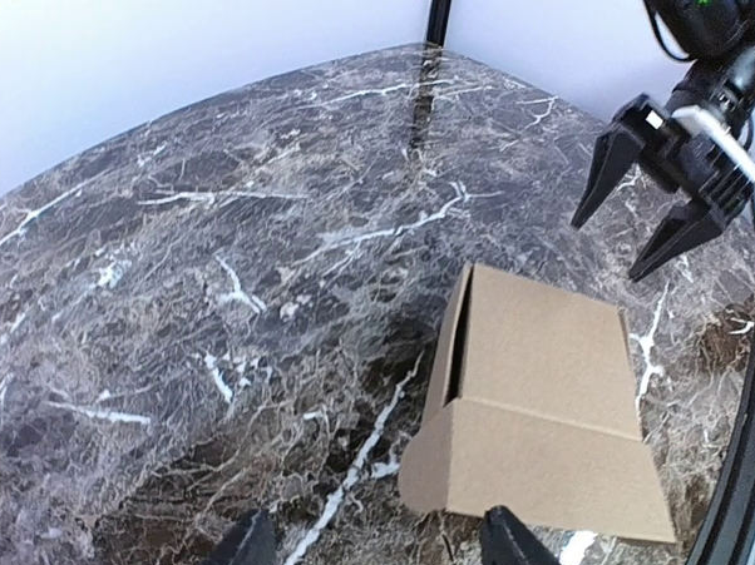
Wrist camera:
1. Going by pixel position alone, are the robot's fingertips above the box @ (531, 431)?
No.
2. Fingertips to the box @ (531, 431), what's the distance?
10.4 centimetres.
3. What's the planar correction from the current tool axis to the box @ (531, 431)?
6.6 centimetres right and 3.4 centimetres down.
